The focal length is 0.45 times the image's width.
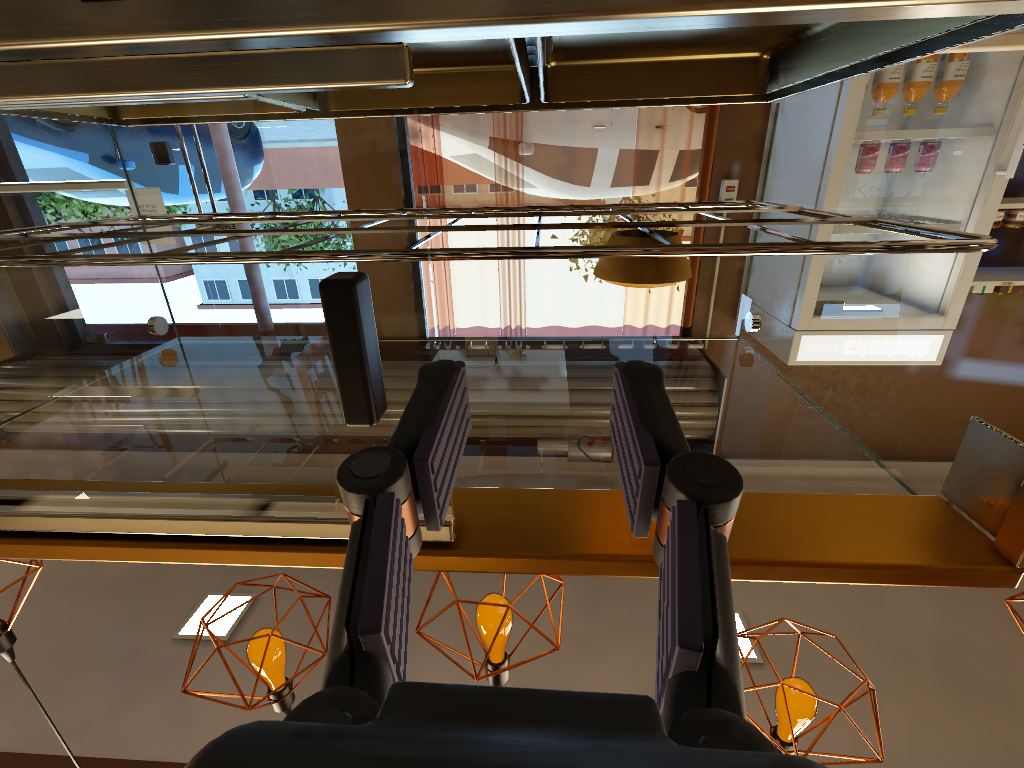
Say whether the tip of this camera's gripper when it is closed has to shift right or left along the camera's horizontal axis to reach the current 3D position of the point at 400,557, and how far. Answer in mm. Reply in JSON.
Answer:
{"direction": "left", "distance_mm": 29}

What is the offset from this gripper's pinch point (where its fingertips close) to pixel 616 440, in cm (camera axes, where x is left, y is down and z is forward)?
(-2.2, 0.5, 0.2)

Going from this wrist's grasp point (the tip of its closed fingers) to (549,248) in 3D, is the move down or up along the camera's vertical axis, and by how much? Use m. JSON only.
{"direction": "up", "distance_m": 0.075}

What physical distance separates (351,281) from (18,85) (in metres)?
0.130

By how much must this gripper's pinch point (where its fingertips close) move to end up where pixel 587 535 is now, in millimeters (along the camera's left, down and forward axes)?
(-30, 65, 106)

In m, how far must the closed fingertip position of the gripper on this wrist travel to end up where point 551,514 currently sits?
0.135

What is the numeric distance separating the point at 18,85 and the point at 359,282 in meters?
0.131

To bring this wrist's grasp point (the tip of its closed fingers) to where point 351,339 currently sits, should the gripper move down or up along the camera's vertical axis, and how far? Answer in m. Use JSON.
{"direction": "up", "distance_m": 0.027}

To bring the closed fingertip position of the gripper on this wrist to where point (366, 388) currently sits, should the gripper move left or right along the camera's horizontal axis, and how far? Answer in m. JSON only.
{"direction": "left", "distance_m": 0.063}

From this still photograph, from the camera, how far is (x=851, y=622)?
2.084 metres

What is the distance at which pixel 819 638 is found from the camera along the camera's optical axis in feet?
6.623

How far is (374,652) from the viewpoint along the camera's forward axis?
0.076m

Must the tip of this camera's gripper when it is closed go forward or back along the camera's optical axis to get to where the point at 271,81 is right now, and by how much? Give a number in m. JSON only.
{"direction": "forward", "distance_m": 0.025}

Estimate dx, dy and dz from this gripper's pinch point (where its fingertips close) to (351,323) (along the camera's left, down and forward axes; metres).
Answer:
(0.066, -0.033, 0.040)

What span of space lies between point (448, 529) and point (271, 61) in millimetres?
196

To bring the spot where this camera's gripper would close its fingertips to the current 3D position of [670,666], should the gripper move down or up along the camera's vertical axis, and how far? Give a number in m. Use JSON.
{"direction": "down", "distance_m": 0.033}

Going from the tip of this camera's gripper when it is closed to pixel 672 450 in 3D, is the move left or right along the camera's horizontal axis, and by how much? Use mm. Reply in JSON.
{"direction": "right", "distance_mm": 28}

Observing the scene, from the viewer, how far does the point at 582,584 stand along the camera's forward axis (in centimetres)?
231.3

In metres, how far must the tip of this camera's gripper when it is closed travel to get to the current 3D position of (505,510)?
0.138

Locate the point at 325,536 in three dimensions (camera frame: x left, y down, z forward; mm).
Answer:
(92, 75, 239)
